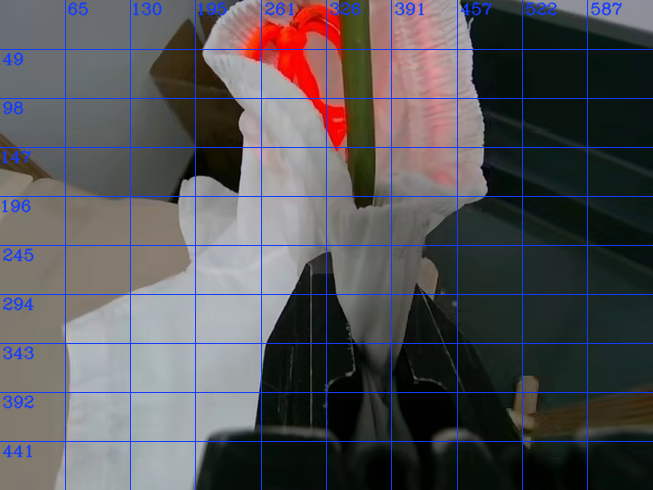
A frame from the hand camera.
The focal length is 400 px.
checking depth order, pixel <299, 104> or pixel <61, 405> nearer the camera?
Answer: pixel <299, 104>
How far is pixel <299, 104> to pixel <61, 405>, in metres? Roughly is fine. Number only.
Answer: 0.33
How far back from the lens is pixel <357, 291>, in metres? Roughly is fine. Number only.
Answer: 0.06
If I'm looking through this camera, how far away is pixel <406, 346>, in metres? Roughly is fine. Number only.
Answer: 0.06
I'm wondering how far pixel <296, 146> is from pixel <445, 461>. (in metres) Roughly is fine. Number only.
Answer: 0.06
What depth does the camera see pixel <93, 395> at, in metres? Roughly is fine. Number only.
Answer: 0.30
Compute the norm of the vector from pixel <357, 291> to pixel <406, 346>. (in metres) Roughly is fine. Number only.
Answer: 0.01
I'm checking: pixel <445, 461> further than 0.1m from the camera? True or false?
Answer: False
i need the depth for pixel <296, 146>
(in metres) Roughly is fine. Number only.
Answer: 0.08
